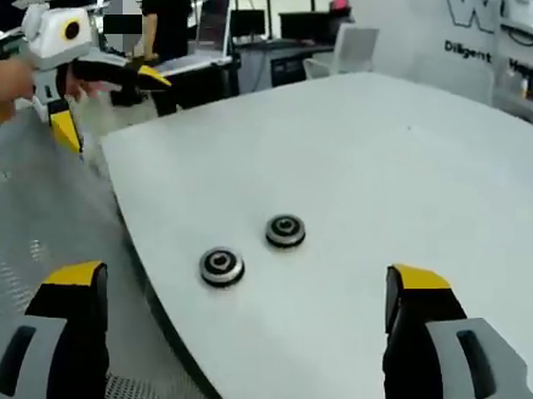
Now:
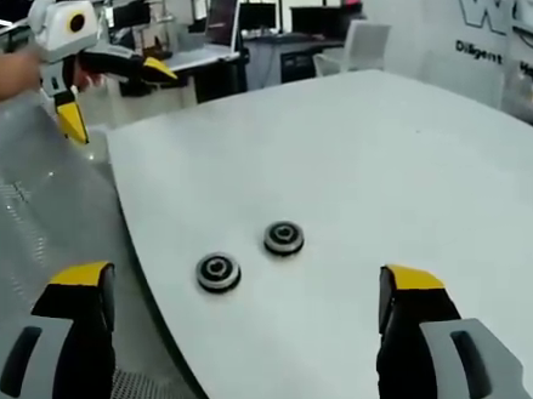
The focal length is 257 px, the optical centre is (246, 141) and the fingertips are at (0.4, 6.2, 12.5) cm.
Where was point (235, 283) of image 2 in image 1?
[239, 277]
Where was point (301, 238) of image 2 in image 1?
[303, 230]
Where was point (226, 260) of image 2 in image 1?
[229, 253]
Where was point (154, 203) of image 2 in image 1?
[153, 201]
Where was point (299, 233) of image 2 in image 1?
[300, 225]
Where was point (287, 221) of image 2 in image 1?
[288, 214]
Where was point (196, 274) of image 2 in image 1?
[199, 268]
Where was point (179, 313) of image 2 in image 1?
[182, 308]
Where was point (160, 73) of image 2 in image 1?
[154, 80]
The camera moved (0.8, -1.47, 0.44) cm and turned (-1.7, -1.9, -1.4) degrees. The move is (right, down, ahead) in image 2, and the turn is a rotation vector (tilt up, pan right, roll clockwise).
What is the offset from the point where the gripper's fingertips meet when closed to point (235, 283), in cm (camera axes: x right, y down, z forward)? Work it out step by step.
In image 1: (239, 277)
Lens distortion: too large to triangulate
Depth by eye ~ 22.2 cm
Right of the camera ~ -1.0 cm
Down from the camera ~ 13.7 cm
From the fingertips = (right, down, depth) - fingertips = (-1.0, 13.7, 22.2) - (0.4, 6.2, 12.5) = (-1.4, 7.5, 9.7) cm
Between the fingers? no
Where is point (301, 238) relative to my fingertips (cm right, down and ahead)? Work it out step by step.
In image 1: (303, 230)
Lens distortion: too large to triangulate
Depth by eye ~ 25.5 cm
Right of the camera ~ 5.8 cm
Down from the camera ~ 10.2 cm
From the fingertips = (right, down, depth) - fingertips = (5.8, 10.2, 25.5) - (0.4, 6.2, 12.5) = (5.4, 4.0, 13.0) cm
Between the fingers? no
